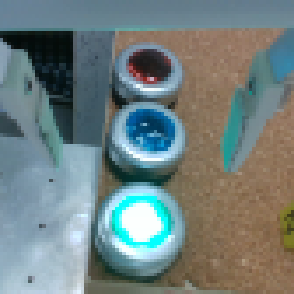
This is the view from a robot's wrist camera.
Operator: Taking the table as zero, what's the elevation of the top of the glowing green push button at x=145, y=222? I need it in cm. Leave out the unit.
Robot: 3.8
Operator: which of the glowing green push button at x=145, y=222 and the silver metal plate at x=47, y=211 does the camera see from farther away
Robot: silver metal plate
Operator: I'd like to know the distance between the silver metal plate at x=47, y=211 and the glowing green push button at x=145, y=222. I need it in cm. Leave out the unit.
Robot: 54.6
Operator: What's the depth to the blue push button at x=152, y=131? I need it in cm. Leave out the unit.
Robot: 30.8
